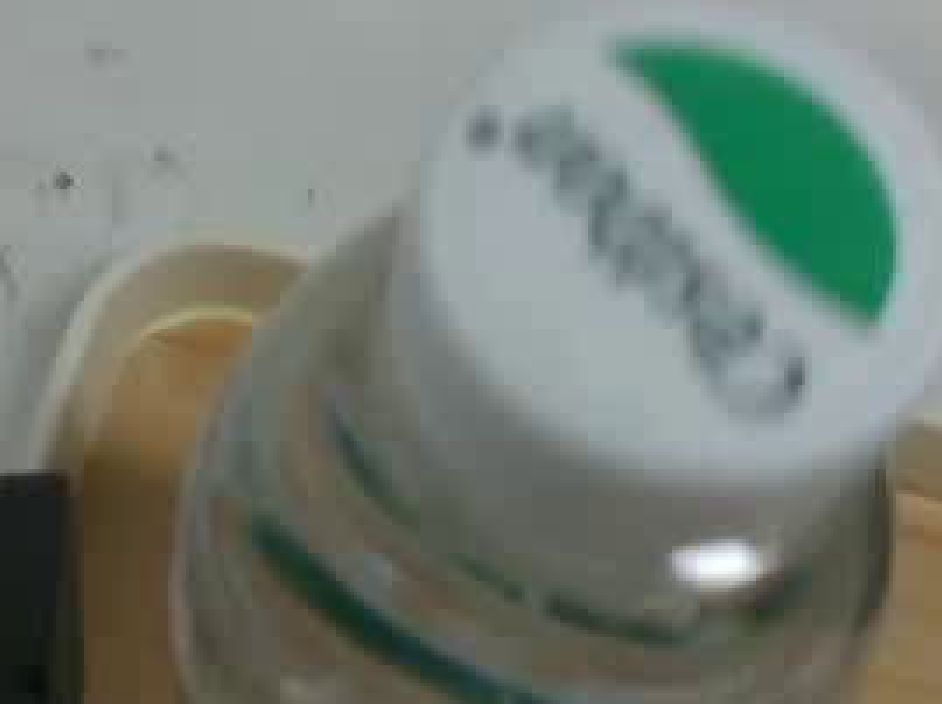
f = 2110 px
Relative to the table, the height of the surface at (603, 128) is 18.9 cm.
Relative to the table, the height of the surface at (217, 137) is 0.0 cm.
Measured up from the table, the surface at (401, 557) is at 16.2 cm.
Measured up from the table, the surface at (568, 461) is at 18.6 cm.
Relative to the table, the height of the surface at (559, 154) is 18.9 cm.
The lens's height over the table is 29.6 cm.
